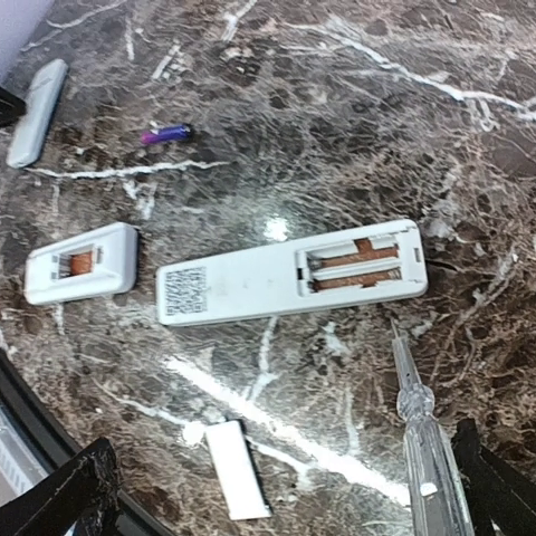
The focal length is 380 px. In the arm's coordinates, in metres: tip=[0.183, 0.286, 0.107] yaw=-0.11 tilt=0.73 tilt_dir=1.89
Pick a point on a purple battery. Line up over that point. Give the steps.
Purple battery: pixel (178, 133)
Spot straight below the gripper: (351, 407)
Error right in the picture ≈ -0.112 m
Error up in the picture ≈ 0.179 m
Picture right, in the arm's axes = (cos(yaw), sin(yaw)) = (cos(-0.11), sin(-0.11)) = (0.994, -0.110)
Picture up, in the arm's axes = (-sin(yaw), cos(yaw)) = (0.110, 0.994)
Move = error right × picture right + error up × picture up = -0.112 × (0.994, -0.110) + 0.179 × (0.110, 0.994) = (-0.092, 0.190) m
Target = tip + move = (0.183, 0.286) + (-0.092, 0.190) = (0.091, 0.476) m
Distance to move = √((-0.092)² + 0.190²) = 0.211 m
Lined up already (within 0.02 m)? 0.211 ≥ 0.02, so no
